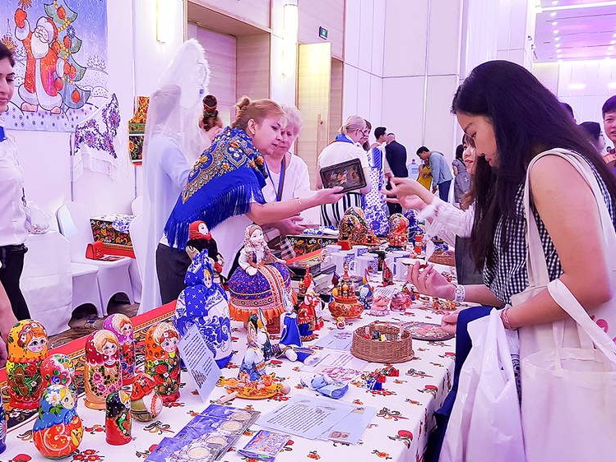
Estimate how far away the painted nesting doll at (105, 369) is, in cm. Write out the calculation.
Endpoints: (102, 329), (102, 409)
True size ≈ 16.8 cm
Size in the image = 409 - 329 = 80 px
Focal length ≈ 570 px
Distance = focal length * true size / size in the image = 570 * 16.8 / 80 = 119.7 cm
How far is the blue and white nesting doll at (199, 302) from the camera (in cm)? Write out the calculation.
Endpoints: (207, 252), (214, 359)
True size ≈ 26.0 cm
Size in the image = sqrt((214 - 207)^2 + (359 - 252)^2) = 107 px
Distance = focal length * true size / size in the image = 570 * 26.0 / 107 = 138.5 cm
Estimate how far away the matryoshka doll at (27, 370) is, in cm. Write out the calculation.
Endpoints: (30, 319), (22, 409)
True size ≈ 19.3 cm
Size in the image = sqrt((30 - 22)^2 + (409 - 319)^2) = 90 px
Distance = focal length * true size / size in the image = 570 * 19.3 / 90 = 122.2 cm
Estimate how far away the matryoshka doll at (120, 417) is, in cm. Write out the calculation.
Endpoints: (117, 389), (118, 445)
True size ≈ 10.6 cm
Size in the image = sqrt((118 - 117)^2 + (445 - 389)^2) = 56 px
Distance = focal length * true size / size in the image = 570 * 10.6 / 56 = 107.9 cm
